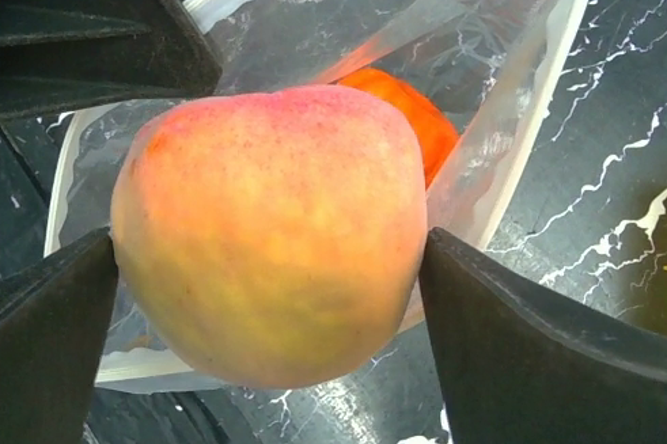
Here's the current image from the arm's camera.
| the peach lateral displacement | 0.6 centimeters to the right |
